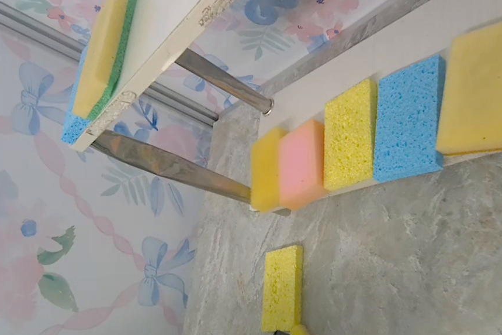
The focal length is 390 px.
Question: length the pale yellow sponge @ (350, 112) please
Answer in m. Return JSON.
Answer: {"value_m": 0.126}

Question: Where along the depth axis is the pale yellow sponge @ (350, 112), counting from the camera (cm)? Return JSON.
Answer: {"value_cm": 50.5}

